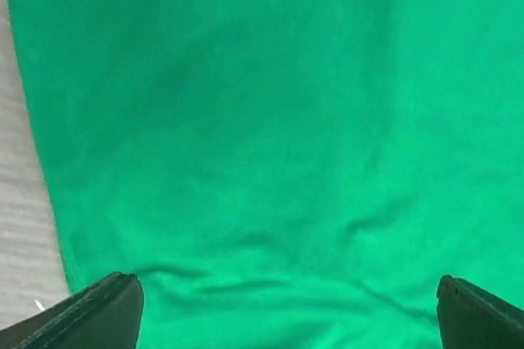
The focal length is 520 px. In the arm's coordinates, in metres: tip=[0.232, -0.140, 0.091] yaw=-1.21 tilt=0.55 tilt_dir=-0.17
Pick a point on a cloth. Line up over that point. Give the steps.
Cloth: at (305, 110)
Going straight down, the gripper lands at: (235, 195)
Error right in the image ≈ 0.031 m
Error up in the image ≈ 0.034 m
Image right, in the arm's axes = (cos(yaw), sin(yaw)) = (cos(-1.21), sin(-1.21)) = (0.353, -0.936)
Image up, in the arm's axes = (-sin(yaw), cos(yaw)) = (0.936, 0.353)
Move = error right · image right + error up · image up = 0.031 · (0.353, -0.936) + 0.034 · (0.936, 0.353) = (0.043, -0.017) m
Target = tip + move = (0.232, -0.140) + (0.043, -0.017) = (0.275, -0.157) m
Distance to move = √(0.043² + (-0.017)²) = 0.046 m
Lined up to begin with (within 0.02 m)? 0.046 ≥ 0.02, so no
